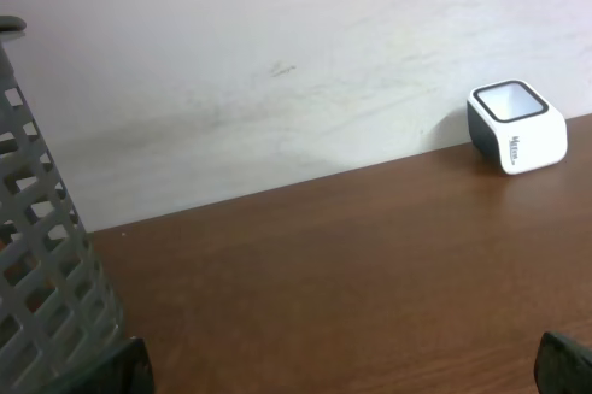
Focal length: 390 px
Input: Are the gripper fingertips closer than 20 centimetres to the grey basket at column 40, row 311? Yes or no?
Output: no
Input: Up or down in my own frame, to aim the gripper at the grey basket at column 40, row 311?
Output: down
